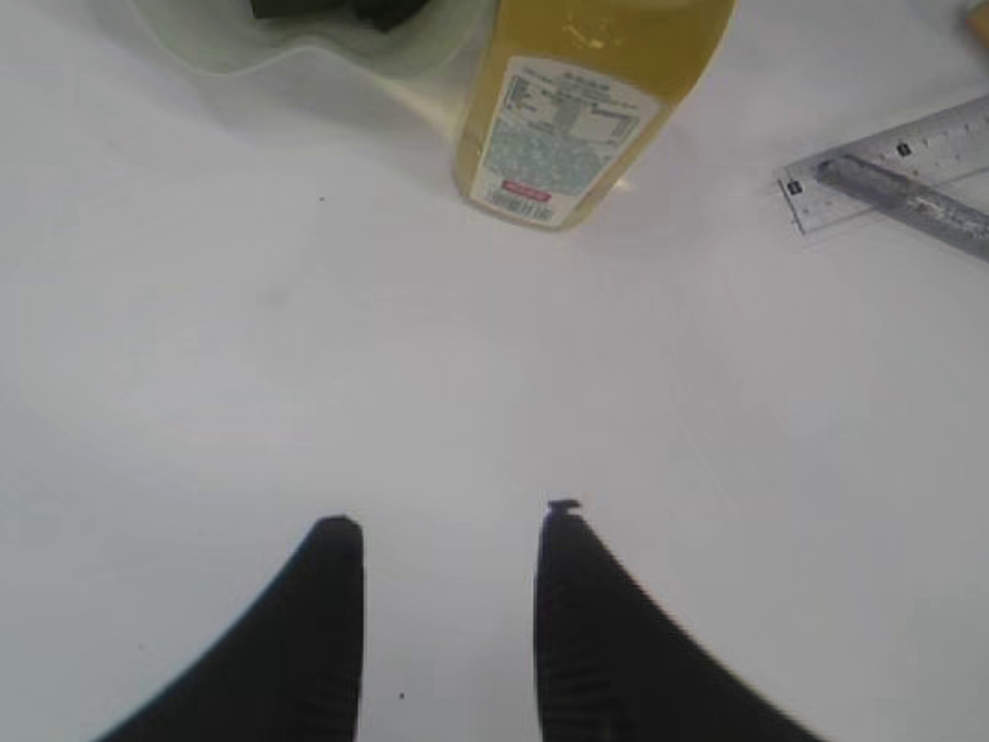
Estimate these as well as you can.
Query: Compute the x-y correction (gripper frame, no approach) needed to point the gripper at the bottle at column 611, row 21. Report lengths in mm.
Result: 41 millimeters right; 66 millimeters up
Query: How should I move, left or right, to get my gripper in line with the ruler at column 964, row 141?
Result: right
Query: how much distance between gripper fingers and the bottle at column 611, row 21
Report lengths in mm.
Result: 158 millimeters
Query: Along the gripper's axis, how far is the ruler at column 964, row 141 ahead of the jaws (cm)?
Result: 28.7 centimeters
